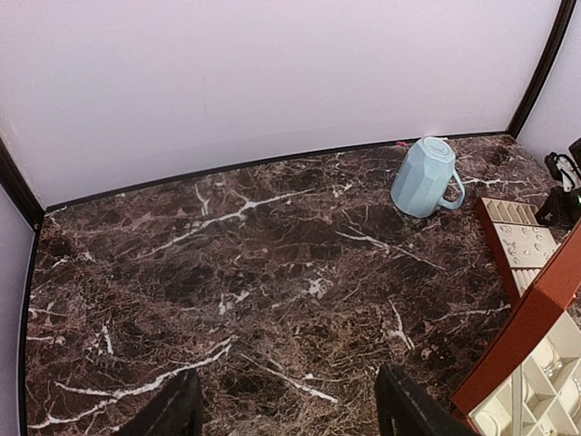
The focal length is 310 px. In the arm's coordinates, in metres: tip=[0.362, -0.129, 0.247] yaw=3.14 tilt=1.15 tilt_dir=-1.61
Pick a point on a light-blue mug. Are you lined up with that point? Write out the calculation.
Light-blue mug: pixel (427, 172)
Spot straight below the gripper: (273, 428)
Offset right in the picture ≈ 0.210 m
Offset up in the picture ≈ 0.296 m
Picture right, in the arm's axes = (cos(yaw), sin(yaw)) = (cos(3.14), sin(3.14)) = (-1.000, 0.002)
Picture up, in the arm's axes = (-sin(yaw), cos(yaw)) = (-0.002, -1.000)
Move = offset right × picture right + offset up × picture up = 0.210 × (-1.000, 0.002) + 0.296 × (-0.002, -1.000) = (-0.211, -0.296) m
Target = tip + move = (0.362, -0.129) + (-0.211, -0.296) = (0.151, -0.425) m
Length of the move = √((-0.211)² + (-0.296)²) = 0.364 m
Lined up (within 0.02 m)? 0.364 ≥ 0.02, so no
